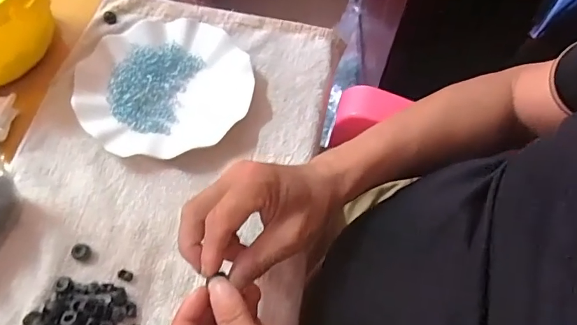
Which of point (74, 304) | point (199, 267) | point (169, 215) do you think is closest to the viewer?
point (199, 267)

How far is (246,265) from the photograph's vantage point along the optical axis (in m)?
0.325

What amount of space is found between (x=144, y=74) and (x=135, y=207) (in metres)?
0.152

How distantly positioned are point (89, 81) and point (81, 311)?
0.787 ft

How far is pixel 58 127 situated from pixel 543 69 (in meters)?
0.474

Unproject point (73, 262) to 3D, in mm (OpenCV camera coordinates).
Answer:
(-190, 88, 393)

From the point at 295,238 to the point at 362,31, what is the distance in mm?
957

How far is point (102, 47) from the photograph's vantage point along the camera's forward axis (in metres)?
0.489

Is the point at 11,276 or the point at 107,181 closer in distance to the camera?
the point at 11,276

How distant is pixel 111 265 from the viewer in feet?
1.290

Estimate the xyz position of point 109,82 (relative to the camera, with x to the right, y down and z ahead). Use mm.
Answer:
(-192, -86, 479)

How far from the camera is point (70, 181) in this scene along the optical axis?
433 mm

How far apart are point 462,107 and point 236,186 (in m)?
0.236

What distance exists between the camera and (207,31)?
0.523 metres

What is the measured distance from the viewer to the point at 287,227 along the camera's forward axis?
1.078ft

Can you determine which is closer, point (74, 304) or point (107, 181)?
point (74, 304)

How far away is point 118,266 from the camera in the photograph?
1.289 feet

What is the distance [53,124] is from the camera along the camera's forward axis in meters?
0.462

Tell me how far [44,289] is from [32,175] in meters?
0.119

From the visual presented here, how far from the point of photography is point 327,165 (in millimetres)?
371

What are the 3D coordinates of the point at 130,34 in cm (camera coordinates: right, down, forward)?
(-18.0, -14.6, 50.9)

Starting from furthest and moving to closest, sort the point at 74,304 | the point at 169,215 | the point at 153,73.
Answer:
the point at 153,73 → the point at 169,215 → the point at 74,304
